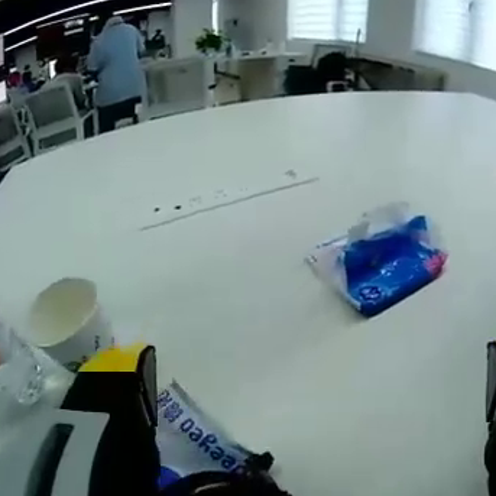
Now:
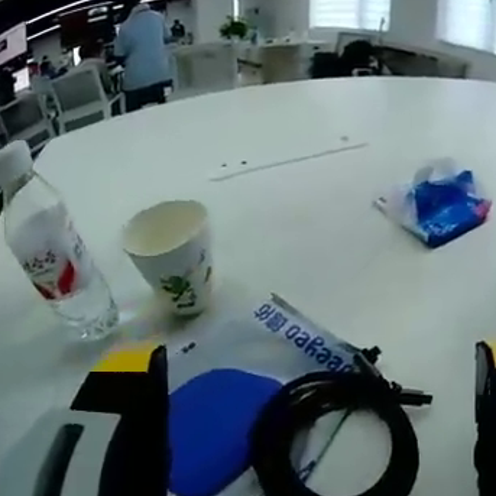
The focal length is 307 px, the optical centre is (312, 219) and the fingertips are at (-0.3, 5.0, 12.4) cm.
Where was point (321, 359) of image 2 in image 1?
[215, 456]
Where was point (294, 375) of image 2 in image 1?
[189, 469]
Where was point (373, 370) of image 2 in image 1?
[266, 477]
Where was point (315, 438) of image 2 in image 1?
out of view
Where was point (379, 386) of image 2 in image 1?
[272, 492]
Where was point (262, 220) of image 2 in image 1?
[183, 281]
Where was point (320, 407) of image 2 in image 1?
out of view
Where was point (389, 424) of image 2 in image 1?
out of view
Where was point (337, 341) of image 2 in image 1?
[230, 442]
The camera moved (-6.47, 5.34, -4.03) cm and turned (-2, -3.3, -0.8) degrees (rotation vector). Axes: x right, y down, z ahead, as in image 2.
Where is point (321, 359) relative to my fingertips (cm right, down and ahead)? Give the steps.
Match in image 1: (215, 456)
Lens distortion: too large to triangulate
Estimated depth ≈ 20.2 cm
Right of the camera ≈ 0.7 cm
Down from the camera ≈ 9.9 cm
From the fingertips = (right, down, depth) − fingertips = (0.7, 9.9, 20.2) − (-0.3, 5.0, 12.4) = (1.0, 4.9, 7.8) cm
If I closed now, would that point be between the fingertips? no
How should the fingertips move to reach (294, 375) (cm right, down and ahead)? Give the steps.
Match in image 1: (189, 469)
Lens distortion: too large to triangulate
Estimated depth ≈ 19.7 cm
Right of the camera ≈ -1.3 cm
Down from the camera ≈ 11.0 cm
From the fingertips = (right, down, depth) − fingertips = (-1.3, 11.0, 19.7) − (-0.3, 5.0, 12.4) = (-1.0, 6.0, 7.3) cm
If I closed now, would that point be between the fingertips? no
